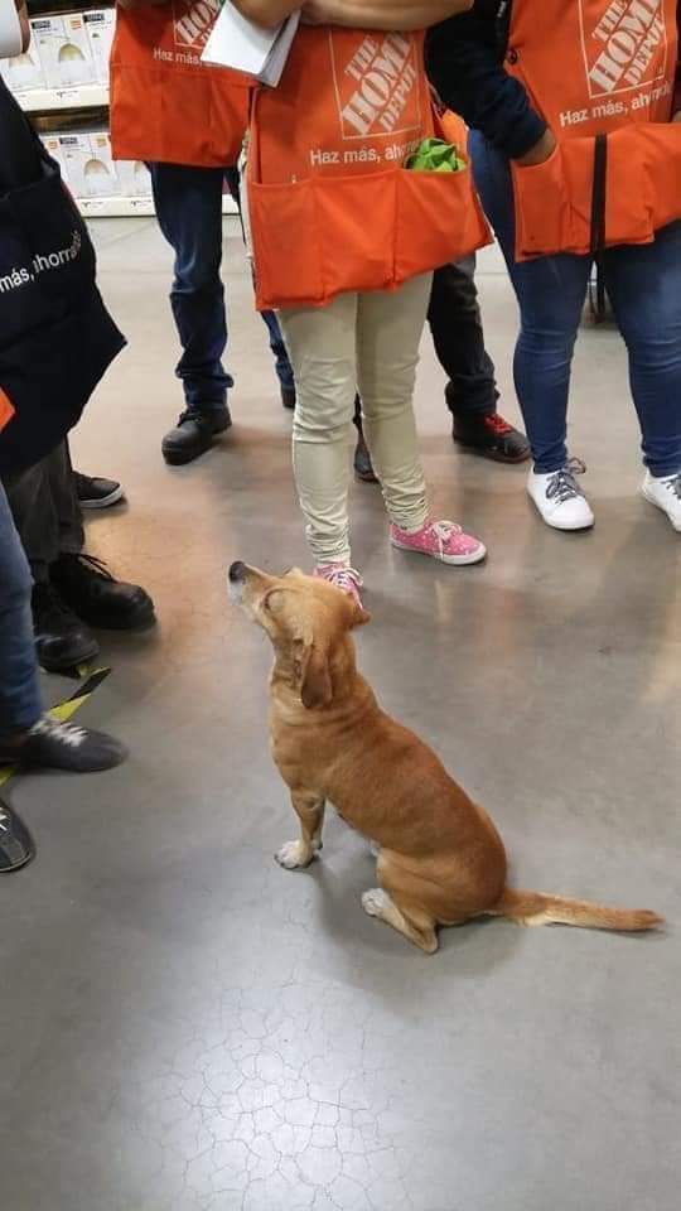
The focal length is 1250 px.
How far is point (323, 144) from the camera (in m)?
1.953
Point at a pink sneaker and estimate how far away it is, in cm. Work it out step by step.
Location: (440, 543)
Edge pixels: (390, 534), (486, 551)
Apparent span = sqrt((486 - 390)**2 + (551 - 534)**2) = 97 px
Actual span ~ 19.2 cm
Depth = focal length * actual span / apparent span = 1250 * 19.2 / 97 = 247.4 cm
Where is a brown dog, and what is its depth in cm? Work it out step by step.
Location: (381, 778)
Edge pixels: (230, 570), (521, 922)
Apparent span = sqrt((521 - 230)**2 + (922 - 570)**2) = 457 px
Actual span ~ 63.7 cm
Depth = focal length * actual span / apparent span = 1250 * 63.7 / 457 = 174.2 cm
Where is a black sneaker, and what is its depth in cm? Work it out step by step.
Location: (101, 594)
Edge pixels: (52, 565), (151, 623)
Apparent span = sqrt((151 - 52)**2 + (623 - 565)**2) = 115 px
Actual span ~ 22.0 cm
Depth = focal length * actual span / apparent span = 1250 * 22.0 / 115 = 239.1 cm
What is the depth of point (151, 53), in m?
2.457
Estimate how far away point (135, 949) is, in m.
1.826
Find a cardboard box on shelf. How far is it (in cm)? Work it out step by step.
Location: (100, 39)
Edge pixels: (98, 9), (102, 83)
Apparent span = sqrt((102 - 98)**2 + (83 - 9)**2) = 74 px
Actual span ~ 27.4 cm
Depth = focal length * actual span / apparent span = 1250 * 27.4 / 74 = 462.8 cm
